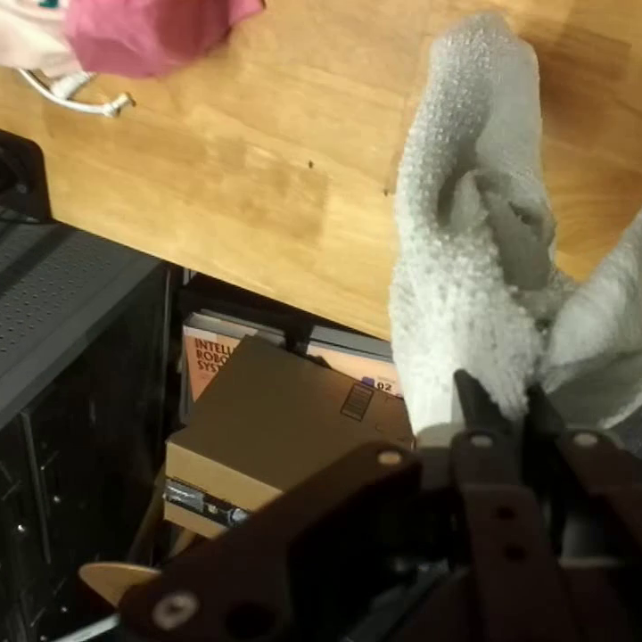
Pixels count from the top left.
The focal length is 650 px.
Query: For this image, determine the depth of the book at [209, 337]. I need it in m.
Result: 1.173m
